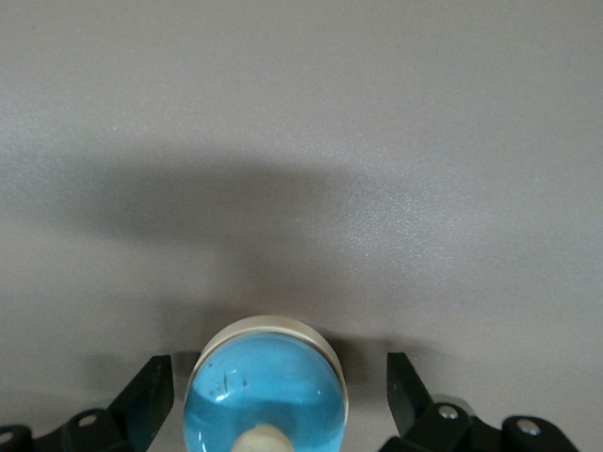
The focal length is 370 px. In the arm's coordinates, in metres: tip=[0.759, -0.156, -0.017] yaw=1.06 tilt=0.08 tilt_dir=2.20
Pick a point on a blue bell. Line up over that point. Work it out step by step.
Blue bell: at (265, 396)
Going straight down, the gripper lands at: (279, 360)
Offset right in the picture ~ -0.003 m
Offset up in the picture ~ 0.006 m (as if seen from straight overhead; perspective puts the point's pixel below the landing spot)
Picture right, in the arm's axes = (cos(yaw), sin(yaw)) = (cos(1.06), sin(1.06)) = (0.489, 0.872)
Picture up, in the arm's axes = (-sin(yaw), cos(yaw)) = (-0.872, 0.489)
Move = offset right * picture right + offset up * picture up = -0.003 * (0.489, 0.872) + 0.006 * (-0.872, 0.489) = (-0.007, 0.000) m
New position = tip + move = (0.759, -0.156) + (-0.007, 0.000) = (0.752, -0.156) m
Distance to move = sqrt((-0.007)**2 + 0.000**2) = 0.007 m
Lined up before the move (within 0.02 m)? 0.007 < 0.02, so yes
